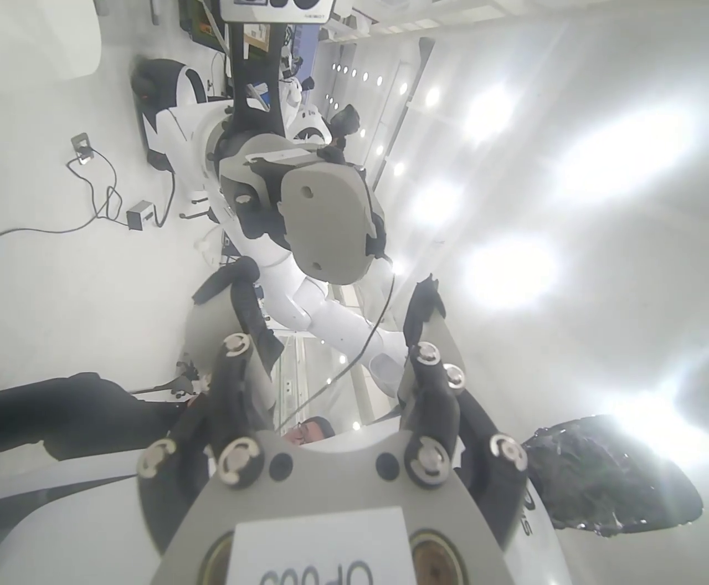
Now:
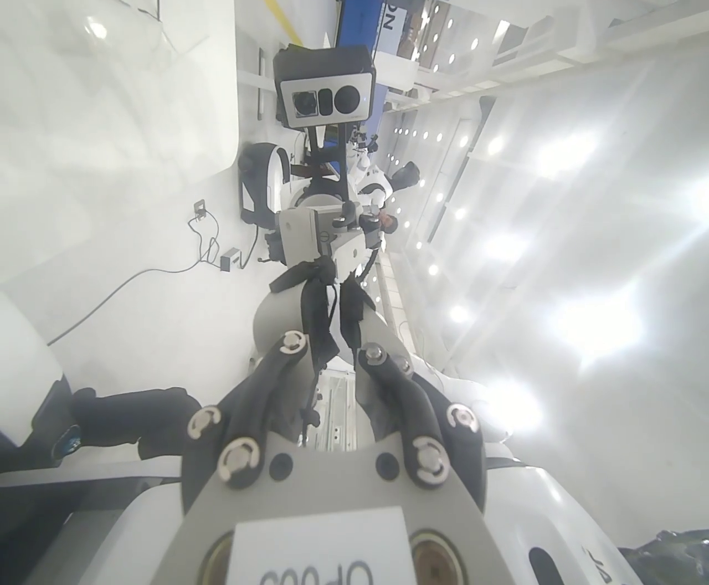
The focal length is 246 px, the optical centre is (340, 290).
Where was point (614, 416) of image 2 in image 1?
[509, 343]
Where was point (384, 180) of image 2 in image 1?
[321, 124]
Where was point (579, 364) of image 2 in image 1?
[488, 305]
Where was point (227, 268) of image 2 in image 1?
[138, 226]
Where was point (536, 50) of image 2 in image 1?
out of view
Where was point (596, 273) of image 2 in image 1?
[507, 227]
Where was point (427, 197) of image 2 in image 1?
[368, 149]
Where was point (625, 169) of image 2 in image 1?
[536, 132]
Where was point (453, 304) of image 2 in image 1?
[392, 260]
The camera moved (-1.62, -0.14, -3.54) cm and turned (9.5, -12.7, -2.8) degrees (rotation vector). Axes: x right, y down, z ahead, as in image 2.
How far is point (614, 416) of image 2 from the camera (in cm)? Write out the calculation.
In image 1: (509, 343)
Lens distortion: small
Corrected for the turn = (509, 343) rotated by (-9.5, 12.7, 2.8) degrees = (616, 418)
Disparity in x = 616 - 614 = 2 px, too small to triangulate
Estimated depth ≈ 306.0 cm
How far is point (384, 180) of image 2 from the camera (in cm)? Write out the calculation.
In image 1: (321, 124)
Lens distortion: small
Corrected for the turn = (321, 124) rotated by (-9.5, 12.7, 2.8) degrees = (382, 177)
Disparity in y = 177 - 180 = -3 px, too small to triangulate
Estimated depth ≈ 205.2 cm
